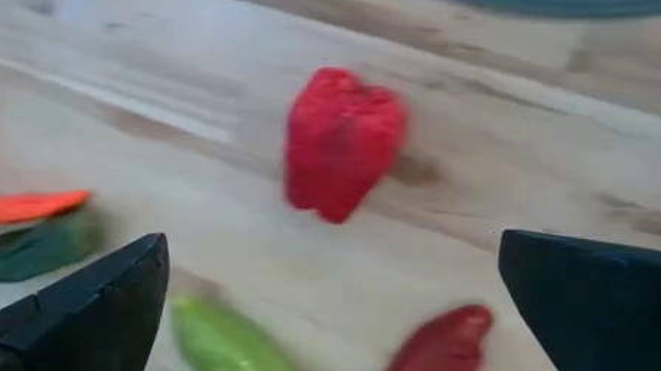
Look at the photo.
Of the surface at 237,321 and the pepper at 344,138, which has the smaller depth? the pepper at 344,138
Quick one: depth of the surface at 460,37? roughly 25.7 centimeters
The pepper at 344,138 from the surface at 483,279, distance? roughly 12.4 centimeters
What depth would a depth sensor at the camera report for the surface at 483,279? roughly 28.0 centimeters
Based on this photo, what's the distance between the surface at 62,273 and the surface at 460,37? roughly 32.4 centimeters
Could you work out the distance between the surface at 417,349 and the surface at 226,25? roughly 22.2 centimeters
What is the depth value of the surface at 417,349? roughly 27.7 centimeters
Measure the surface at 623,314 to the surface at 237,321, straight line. roughly 26.7 centimeters
